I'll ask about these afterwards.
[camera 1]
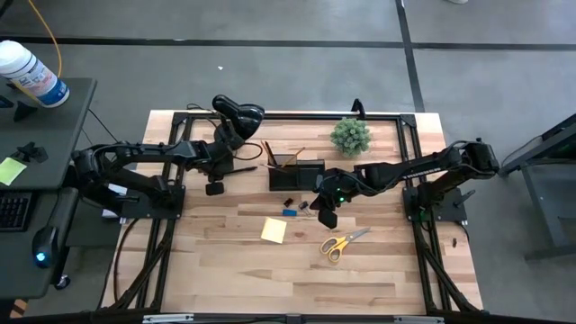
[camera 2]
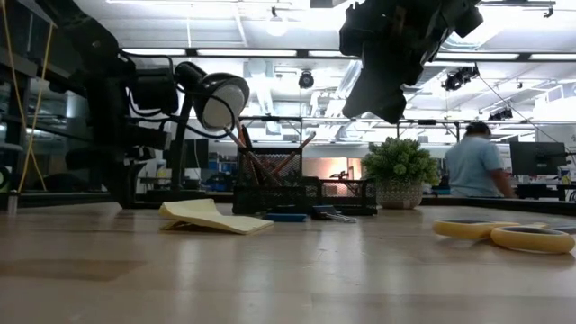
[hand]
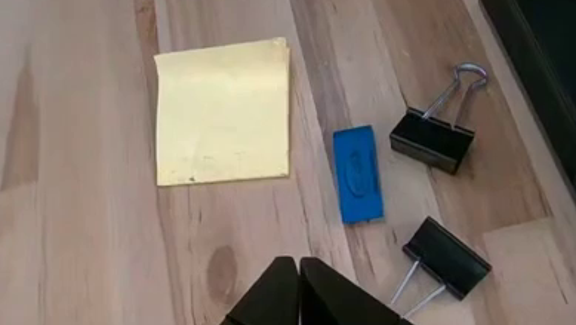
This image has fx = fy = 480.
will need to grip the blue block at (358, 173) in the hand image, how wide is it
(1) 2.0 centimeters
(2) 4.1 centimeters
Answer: (1)
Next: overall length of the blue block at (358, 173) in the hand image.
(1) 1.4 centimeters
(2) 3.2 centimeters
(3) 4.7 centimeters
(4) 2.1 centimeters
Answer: (3)
